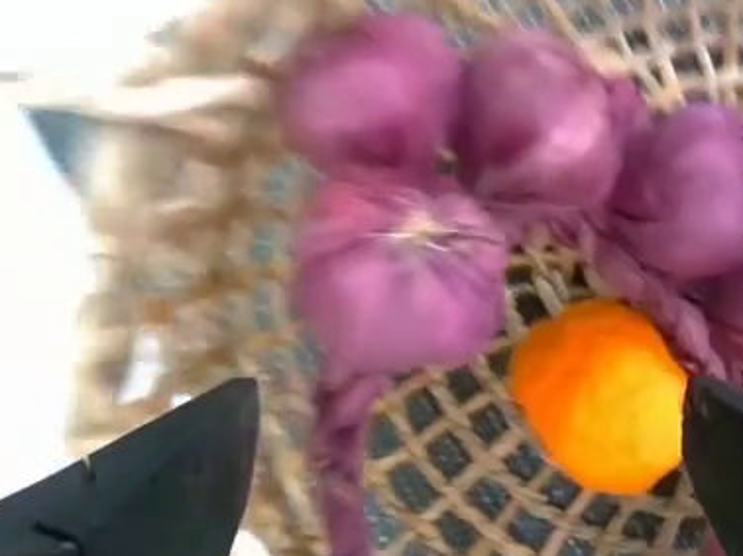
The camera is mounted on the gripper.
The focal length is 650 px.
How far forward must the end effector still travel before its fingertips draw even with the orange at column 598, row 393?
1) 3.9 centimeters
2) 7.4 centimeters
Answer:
2
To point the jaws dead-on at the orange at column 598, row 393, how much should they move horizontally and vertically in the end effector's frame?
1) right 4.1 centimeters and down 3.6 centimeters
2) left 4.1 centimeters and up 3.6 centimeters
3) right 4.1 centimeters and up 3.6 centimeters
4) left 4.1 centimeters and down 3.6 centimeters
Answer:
1
